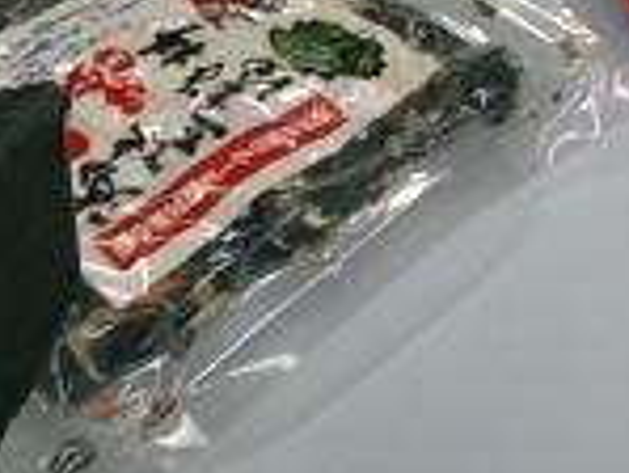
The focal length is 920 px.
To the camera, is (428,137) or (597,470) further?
(428,137)

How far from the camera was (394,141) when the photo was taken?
0.246 meters

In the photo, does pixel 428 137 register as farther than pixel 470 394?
Yes

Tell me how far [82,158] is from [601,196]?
0.145 metres

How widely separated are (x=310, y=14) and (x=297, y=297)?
0.100 metres

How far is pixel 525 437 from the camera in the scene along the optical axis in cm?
21.5

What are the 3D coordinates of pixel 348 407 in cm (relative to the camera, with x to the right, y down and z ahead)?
(0.8, 4.0, 21.7)

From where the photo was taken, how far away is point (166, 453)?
0.198 meters

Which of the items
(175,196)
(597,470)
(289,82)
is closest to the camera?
(597,470)

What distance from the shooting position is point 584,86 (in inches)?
10.58

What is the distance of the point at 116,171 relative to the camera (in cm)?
23.6

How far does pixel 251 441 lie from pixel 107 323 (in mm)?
42

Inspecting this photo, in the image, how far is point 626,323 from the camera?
0.236 m

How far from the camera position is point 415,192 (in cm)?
24.2

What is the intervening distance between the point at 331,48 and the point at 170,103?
51 mm

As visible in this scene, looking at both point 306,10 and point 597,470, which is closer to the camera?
point 597,470

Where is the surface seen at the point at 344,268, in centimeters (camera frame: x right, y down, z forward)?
(0.8, 0.8, 23.1)

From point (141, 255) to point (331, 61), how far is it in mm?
84

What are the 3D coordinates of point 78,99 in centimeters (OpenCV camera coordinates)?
(-6.4, -3.8, 25.1)

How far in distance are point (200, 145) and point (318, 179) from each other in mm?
33

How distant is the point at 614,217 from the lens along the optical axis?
0.846 ft

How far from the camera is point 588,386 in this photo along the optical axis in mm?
224

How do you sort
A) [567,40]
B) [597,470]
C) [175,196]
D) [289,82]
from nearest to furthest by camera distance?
[597,470]
[175,196]
[289,82]
[567,40]
